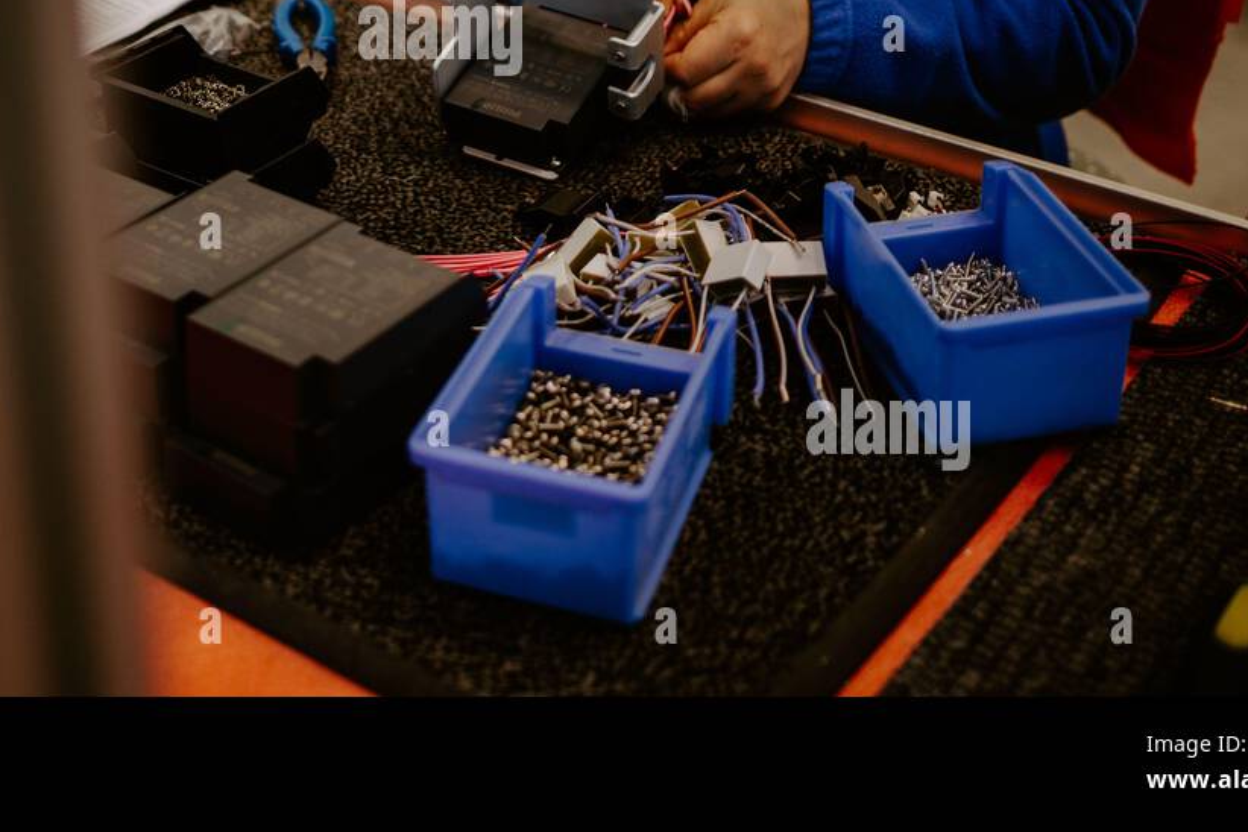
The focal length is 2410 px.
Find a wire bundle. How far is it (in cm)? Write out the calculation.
Position in the image: (671, 286)
Endpoints: (431, 254), (854, 333)
Size in the image = √((854 − 431)² + (333 − 254)²) = 430 px
Real size ≈ 22.2 cm
Distance = focal length × real size / size in the image = 2410 × 22.2 / 430 = 124.4 cm
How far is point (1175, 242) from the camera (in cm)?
131.2
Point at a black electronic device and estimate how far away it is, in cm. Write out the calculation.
Position in the image: (327, 351)
Endpoints: (189, 413), (477, 287)
Size in the image = √((477 − 189)² + (413 − 287)²) = 314 px
Real size ≈ 14.4 cm
Distance = focal length × real size / size in the image = 2410 × 14.4 / 314 = 110.5 cm
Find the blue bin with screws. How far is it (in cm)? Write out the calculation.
Position in the image: (570, 504)
Endpoints: (459, 583), (711, 312)
Size in the image = √((711 − 459)² + (583 − 312)²) = 370 px
Real size ≈ 16.6 cm
Distance = focal length × real size / size in the image = 2410 × 16.6 / 370 = 108.1 cm
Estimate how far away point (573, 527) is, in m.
1.04
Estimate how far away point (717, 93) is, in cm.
143.3
